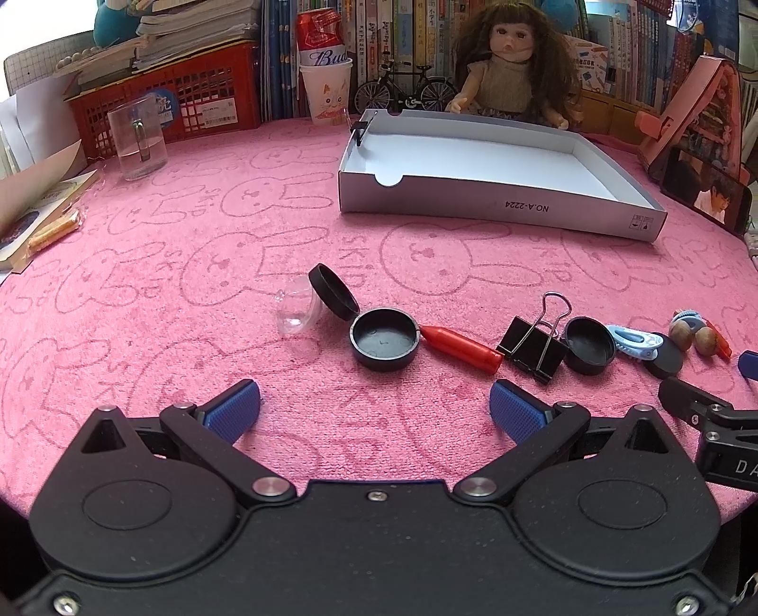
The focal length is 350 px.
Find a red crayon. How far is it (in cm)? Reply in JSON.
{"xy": [462, 348], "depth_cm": 16.3}
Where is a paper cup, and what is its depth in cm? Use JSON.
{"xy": [325, 71], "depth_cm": 40.6}
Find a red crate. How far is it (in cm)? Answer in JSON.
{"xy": [166, 102], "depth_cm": 44.4}
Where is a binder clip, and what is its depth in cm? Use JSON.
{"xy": [536, 348], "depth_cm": 16.1}
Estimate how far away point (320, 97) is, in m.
0.438
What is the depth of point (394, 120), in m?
0.417
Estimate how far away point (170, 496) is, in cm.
5.0
